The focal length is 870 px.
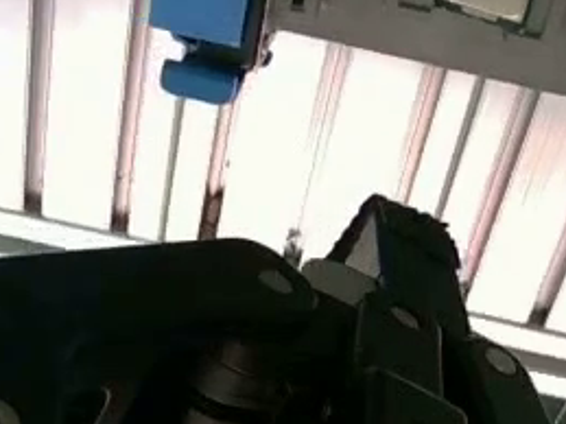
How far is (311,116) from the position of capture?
0.373m

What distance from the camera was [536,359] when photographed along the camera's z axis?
0.414m

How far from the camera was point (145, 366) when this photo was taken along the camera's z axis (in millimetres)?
99

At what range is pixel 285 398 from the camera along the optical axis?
11.0 centimetres

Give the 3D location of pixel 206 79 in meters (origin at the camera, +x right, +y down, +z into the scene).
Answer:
(-0.017, -0.029, 0.198)

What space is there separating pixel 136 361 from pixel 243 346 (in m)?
0.015

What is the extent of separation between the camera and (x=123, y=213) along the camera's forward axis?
406mm

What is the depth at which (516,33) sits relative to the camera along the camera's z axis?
1.083 feet

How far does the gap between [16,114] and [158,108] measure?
0.063 meters

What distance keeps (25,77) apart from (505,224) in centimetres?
21.6

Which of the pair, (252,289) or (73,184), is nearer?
(252,289)

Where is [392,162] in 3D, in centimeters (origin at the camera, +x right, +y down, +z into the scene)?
(4.8, -2.1, 37.8)

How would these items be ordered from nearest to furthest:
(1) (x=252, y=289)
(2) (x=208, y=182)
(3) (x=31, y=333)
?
(3) (x=31, y=333) → (1) (x=252, y=289) → (2) (x=208, y=182)

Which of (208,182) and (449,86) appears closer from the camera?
(449,86)

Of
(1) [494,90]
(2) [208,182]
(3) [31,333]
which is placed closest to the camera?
(3) [31,333]

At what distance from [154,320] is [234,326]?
1.1 cm

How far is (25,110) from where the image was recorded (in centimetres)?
38.5

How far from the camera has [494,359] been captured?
12.6 cm

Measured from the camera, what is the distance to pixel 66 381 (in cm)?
8.4

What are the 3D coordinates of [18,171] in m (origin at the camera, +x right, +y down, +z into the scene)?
(-0.117, -0.017, 0.399)

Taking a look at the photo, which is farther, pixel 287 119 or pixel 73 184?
pixel 73 184

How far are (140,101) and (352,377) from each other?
29.3 centimetres

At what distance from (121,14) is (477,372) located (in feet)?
0.919
